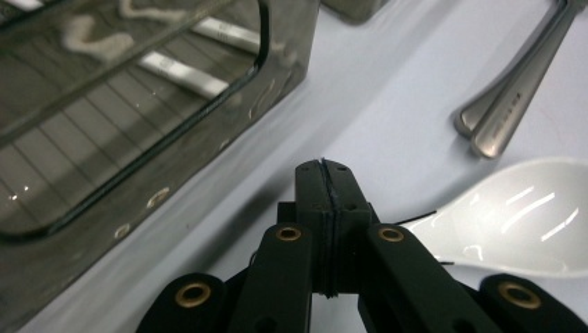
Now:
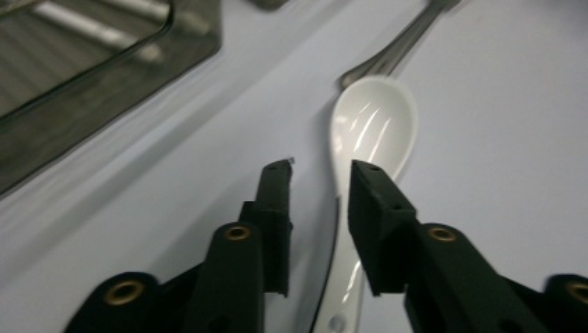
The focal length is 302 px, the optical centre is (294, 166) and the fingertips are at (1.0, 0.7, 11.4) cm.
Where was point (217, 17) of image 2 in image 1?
[307, 44]
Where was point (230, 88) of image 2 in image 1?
[320, 131]
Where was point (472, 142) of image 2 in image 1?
out of view
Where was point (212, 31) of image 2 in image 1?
[300, 60]
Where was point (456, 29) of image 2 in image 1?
out of view
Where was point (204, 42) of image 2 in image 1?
[290, 75]
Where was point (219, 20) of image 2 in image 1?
[309, 47]
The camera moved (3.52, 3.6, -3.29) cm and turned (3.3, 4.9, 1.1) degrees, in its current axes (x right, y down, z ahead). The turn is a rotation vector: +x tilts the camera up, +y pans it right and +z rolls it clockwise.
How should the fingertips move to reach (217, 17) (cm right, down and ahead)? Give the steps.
Match in image 1: (307, 44)
Lens distortion: small
Corrected for the turn = (307, 44) rotated by (-3.3, -4.9, -1.1) degrees = (279, 64)
Parallax in x = 279 - 217 = 62 px
Pixels from centre = 279 - 294 = -15 px
Depth = (focal length × move right - pixels from centre × move ahead) / parallax = (302 × 3.52 - (-15) × (-3.29)) / 62 = (1063.04 - 49.35) / 62 = 1013.69 / 62 = 16.3 cm
Right of the camera = (x - centre x) × depth / focal length = (217 - 294) × 16.3 / 302 = -4.2 cm
Down from the camera = (y - centre y) × depth / focal length = (17 - 166) × 16.3 / 302 = -8.0 cm
Offset = (right, down, depth) - fingertips = (-4.2, -8.0, 16.3) - (1.0, 0.7, 11.4) = (-5.2, -8.7, 4.9) cm
Would the fingertips close on that exact spot? no
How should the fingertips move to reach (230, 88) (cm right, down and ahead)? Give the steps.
Match in image 1: (320, 131)
Lens distortion: small
Corrected for the turn = (320, 131) rotated by (-3.3, -4.9, -1.1) degrees = (294, 148)
Parallax in x = 294 - 230 = 64 px
Pixels from centre = 294 - 294 = 0 px
Depth = (focal length × move right - pixels from centre × move ahead) / parallax = (302 × 3.52 - 0 × (-3.29)) / 64 = (1063.04 - 0) / 64 = 1063.04 / 64 = 16.6 cm
Right of the camera = (x - centre x) × depth / focal length = (230 - 294) × 16.6 / 302 = -3.5 cm
Down from the camera = (y - centre y) × depth / focal length = (88 - 166) × 16.6 / 302 = -4.3 cm
Offset = (right, down, depth) - fingertips = (-3.5, -4.3, 16.6) - (1.0, 0.7, 11.4) = (-4.5, -5.0, 5.2) cm
Would the fingertips close on that exact spot? no
